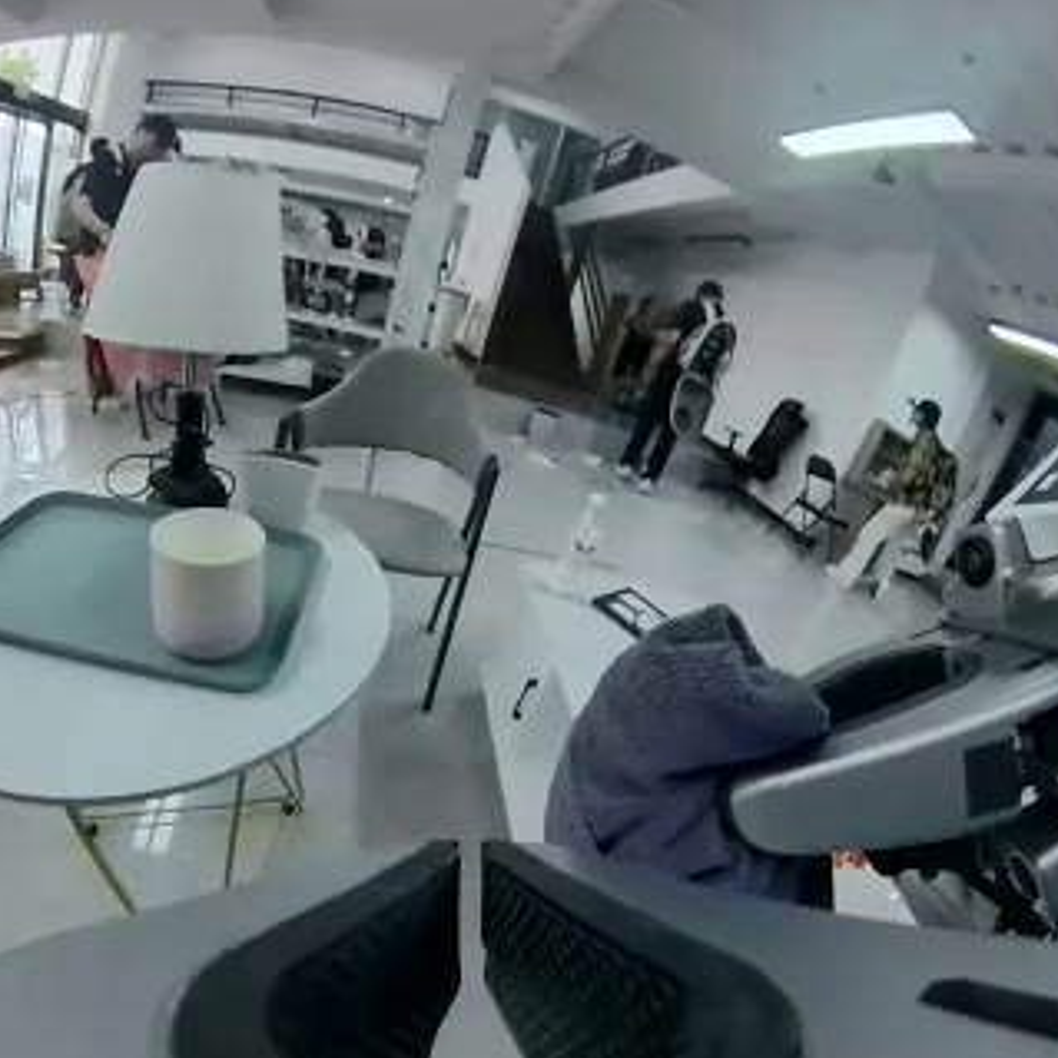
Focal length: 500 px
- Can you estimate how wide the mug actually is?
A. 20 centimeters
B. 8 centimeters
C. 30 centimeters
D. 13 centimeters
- B. 8 centimeters
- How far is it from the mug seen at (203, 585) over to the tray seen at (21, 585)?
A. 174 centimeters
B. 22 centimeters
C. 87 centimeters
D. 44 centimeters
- B. 22 centimeters
